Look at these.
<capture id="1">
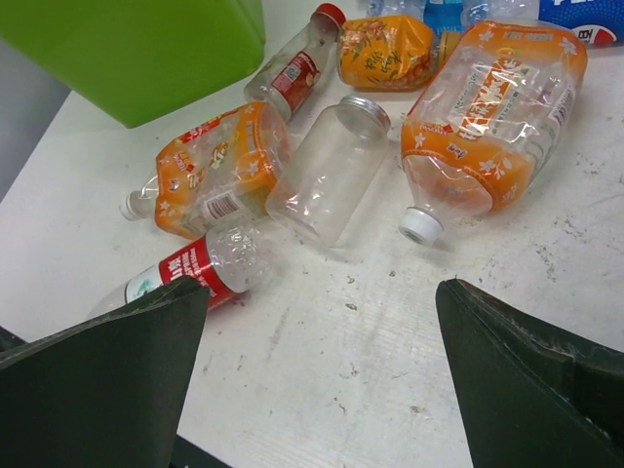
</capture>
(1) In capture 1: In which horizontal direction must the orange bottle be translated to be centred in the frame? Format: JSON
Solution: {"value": "left"}
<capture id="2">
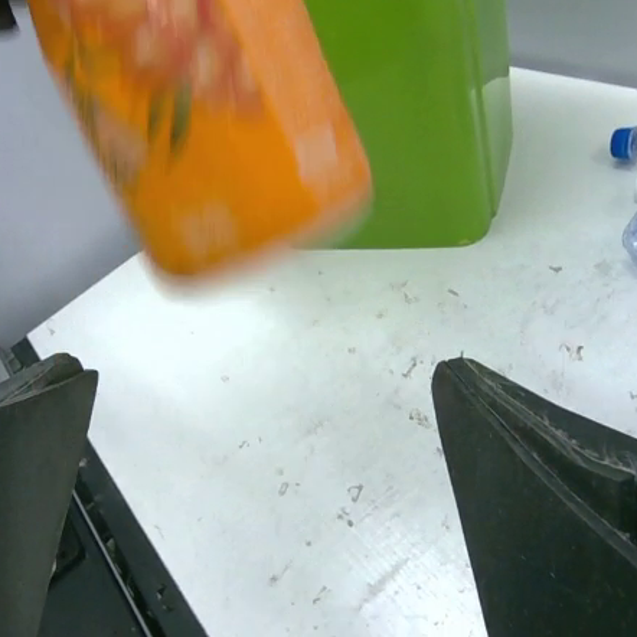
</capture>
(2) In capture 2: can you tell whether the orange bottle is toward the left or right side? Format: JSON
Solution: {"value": "left"}
